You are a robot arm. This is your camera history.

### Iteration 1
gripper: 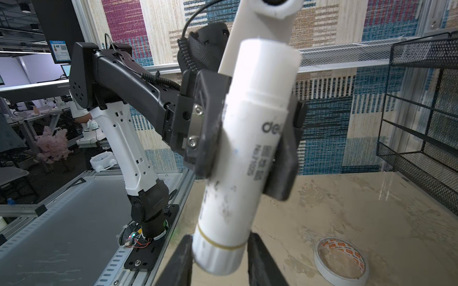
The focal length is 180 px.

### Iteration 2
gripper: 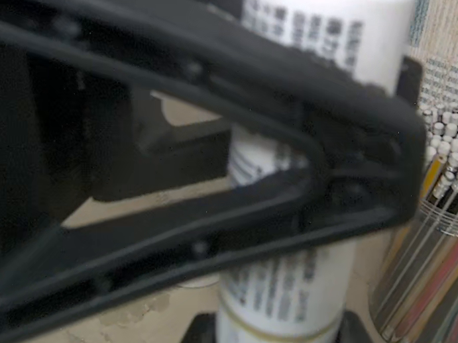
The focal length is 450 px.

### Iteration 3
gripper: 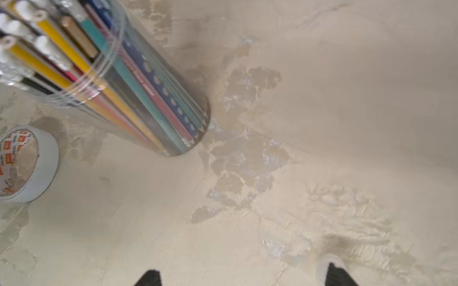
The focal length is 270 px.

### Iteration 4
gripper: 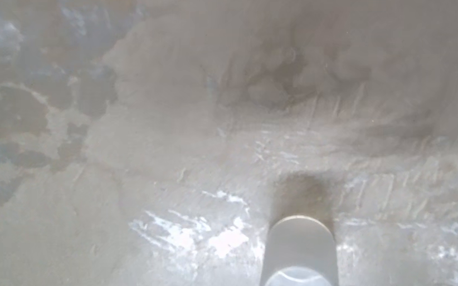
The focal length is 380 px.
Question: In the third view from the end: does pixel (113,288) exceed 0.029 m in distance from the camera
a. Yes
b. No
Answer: a

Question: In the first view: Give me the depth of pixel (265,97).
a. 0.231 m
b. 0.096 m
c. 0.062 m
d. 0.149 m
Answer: c

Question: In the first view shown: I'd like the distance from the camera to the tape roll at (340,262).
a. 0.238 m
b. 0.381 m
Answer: b

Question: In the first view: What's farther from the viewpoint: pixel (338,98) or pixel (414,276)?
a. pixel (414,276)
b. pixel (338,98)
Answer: b

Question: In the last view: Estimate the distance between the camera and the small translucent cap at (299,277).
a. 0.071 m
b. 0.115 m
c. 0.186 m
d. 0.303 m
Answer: b

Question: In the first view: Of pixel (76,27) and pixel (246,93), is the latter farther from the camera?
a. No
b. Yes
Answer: a

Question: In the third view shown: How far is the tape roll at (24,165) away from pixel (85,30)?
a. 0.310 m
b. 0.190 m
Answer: a

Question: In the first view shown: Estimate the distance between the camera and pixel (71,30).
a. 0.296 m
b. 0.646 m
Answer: b

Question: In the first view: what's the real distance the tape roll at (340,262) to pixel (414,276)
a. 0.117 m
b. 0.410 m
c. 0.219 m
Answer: a

